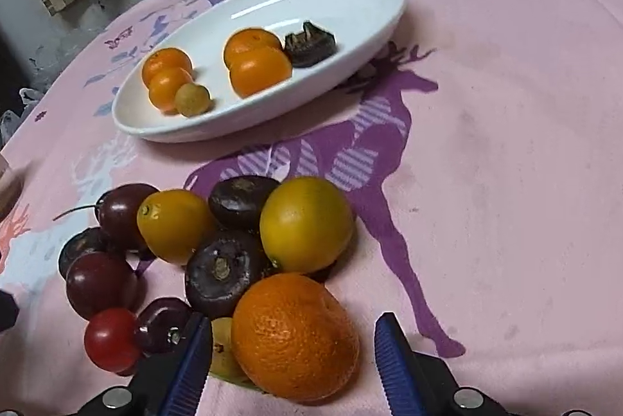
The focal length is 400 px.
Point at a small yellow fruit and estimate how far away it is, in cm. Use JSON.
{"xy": [308, 221], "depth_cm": 14.8}
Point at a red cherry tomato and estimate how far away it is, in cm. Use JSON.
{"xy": [112, 348], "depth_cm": 15.8}
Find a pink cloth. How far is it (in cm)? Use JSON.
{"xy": [561, 212], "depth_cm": 13.6}
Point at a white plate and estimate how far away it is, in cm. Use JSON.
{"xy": [358, 3], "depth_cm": 30.4}
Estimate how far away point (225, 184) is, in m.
0.19
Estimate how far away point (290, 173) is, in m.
0.21
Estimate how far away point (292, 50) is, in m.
0.26
